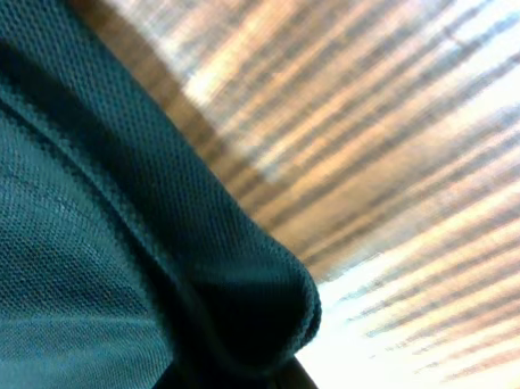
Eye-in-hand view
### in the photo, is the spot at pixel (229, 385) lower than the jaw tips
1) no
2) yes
2

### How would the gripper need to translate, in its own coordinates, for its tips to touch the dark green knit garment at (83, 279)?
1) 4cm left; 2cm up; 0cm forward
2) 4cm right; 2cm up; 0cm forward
1

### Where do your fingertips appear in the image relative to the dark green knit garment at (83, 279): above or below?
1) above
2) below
2

